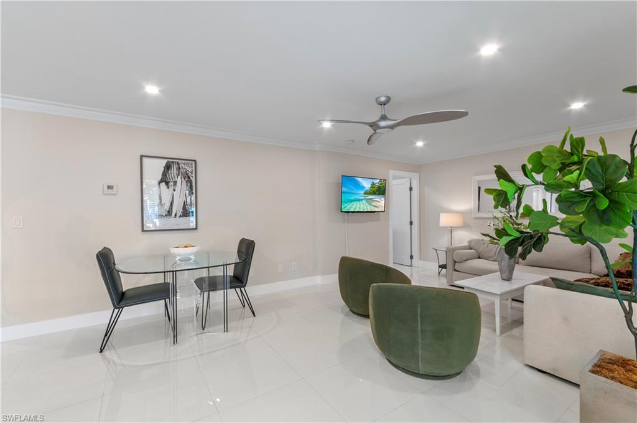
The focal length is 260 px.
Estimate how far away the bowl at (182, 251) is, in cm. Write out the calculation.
Edge pixels: (170, 251), (198, 250)
Real span ≈ 33.1 cm
Apparent span = √((198 - 170)² + (251 - 250)²) = 28 px
Depth = focal length × real span / apparent span = 260 × 33.1 / 28 = 307.4 cm
